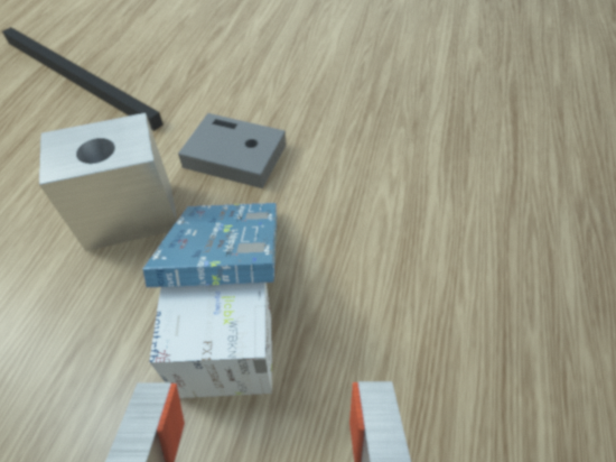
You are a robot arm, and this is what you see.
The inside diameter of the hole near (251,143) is 1 cm.
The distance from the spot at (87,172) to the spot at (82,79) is 20 cm.
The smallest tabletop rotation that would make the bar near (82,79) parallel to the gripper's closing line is 38 degrees.
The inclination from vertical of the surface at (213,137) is 90 degrees.
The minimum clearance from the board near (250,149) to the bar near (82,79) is 4 cm.
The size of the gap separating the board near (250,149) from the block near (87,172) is 2 cm.
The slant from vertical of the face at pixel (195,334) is 90 degrees.
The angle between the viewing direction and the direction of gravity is 38 degrees.
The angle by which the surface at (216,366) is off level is 90 degrees.
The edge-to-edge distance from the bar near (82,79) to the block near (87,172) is 7 cm.
